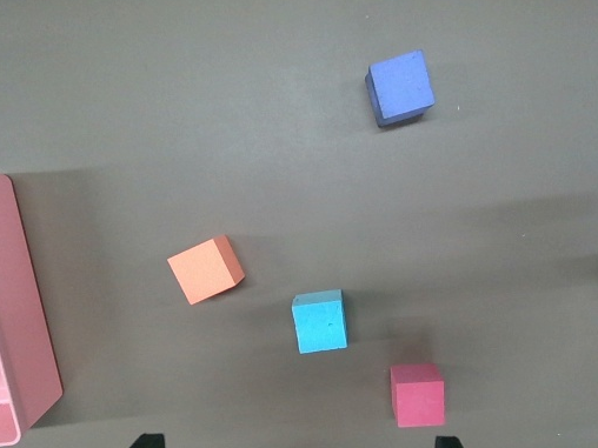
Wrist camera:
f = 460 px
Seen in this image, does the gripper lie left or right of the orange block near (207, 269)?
right

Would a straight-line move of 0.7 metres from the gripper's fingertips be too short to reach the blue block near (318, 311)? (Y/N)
N.

